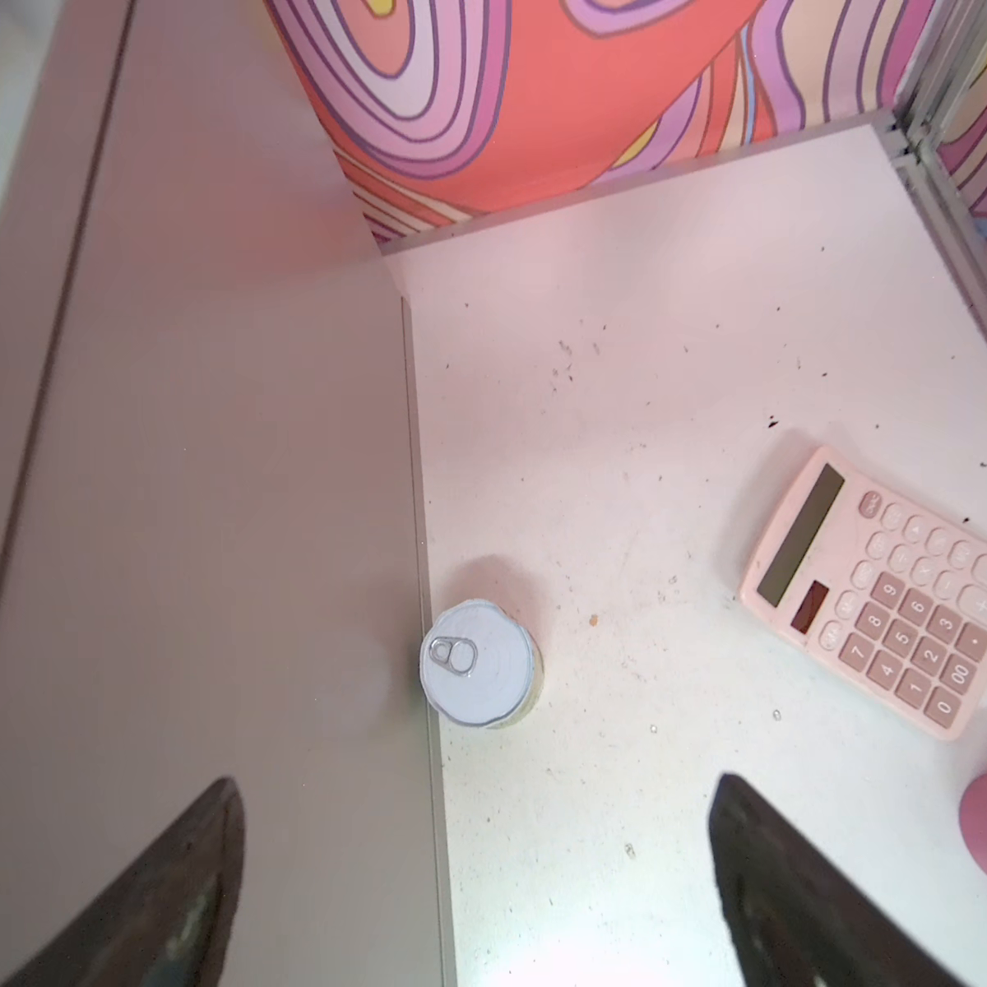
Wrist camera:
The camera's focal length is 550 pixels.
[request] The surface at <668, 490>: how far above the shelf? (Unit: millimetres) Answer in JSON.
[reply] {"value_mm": 0}
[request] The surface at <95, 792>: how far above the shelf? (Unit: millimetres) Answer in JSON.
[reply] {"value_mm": 298}
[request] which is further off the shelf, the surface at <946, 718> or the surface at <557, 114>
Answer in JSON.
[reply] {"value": "surface at <557, 114>"}
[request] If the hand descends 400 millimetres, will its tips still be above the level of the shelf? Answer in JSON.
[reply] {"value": false}
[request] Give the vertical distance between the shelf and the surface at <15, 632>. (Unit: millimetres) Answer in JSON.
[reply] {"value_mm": 325}
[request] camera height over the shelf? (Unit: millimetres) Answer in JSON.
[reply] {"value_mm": 419}
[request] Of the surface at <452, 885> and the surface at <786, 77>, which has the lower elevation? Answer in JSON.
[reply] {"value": "surface at <452, 885>"}
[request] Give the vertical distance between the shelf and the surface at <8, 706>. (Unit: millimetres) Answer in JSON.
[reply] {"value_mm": 323}
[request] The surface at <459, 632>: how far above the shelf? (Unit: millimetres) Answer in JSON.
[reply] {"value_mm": 60}
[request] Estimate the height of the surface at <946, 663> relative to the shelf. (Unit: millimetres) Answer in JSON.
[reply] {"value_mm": 16}
